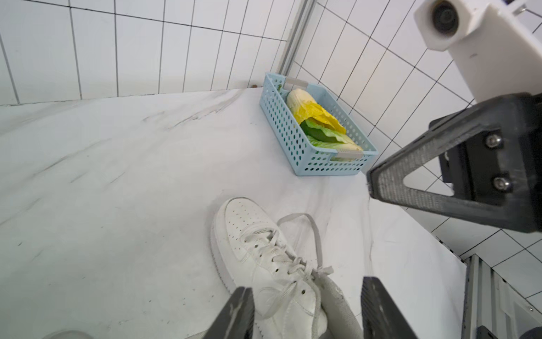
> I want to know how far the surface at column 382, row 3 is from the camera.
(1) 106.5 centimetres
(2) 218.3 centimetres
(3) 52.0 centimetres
3
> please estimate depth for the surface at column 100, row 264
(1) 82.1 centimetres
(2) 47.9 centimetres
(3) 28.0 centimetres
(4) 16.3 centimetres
3
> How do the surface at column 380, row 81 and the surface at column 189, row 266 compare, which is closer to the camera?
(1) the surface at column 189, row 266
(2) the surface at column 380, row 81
1
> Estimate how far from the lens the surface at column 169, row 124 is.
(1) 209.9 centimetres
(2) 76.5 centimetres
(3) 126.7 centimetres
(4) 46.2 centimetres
4
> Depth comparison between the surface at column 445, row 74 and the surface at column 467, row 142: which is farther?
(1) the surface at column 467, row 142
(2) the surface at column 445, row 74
2
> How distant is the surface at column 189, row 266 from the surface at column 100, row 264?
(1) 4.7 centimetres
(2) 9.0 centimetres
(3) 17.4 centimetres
2
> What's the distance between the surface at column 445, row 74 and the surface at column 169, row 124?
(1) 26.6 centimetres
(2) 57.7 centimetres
2
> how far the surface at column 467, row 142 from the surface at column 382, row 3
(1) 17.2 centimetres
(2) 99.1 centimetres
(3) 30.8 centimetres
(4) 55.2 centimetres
4
